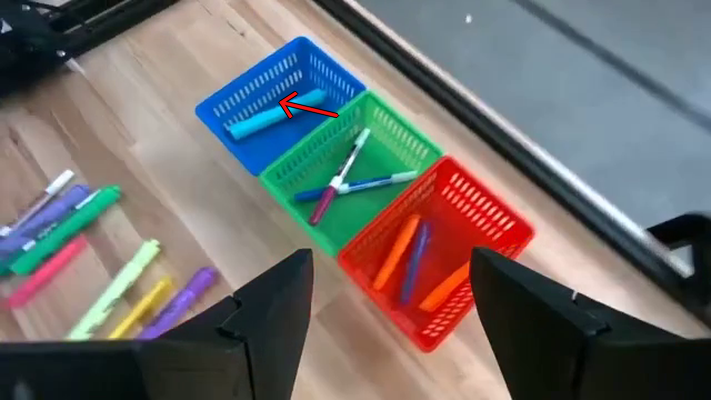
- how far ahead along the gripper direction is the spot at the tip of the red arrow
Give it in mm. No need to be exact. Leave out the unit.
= 363
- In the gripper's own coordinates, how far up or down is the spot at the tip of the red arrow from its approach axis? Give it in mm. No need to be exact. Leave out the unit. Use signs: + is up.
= 14
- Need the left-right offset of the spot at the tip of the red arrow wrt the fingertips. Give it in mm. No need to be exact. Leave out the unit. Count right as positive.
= -110
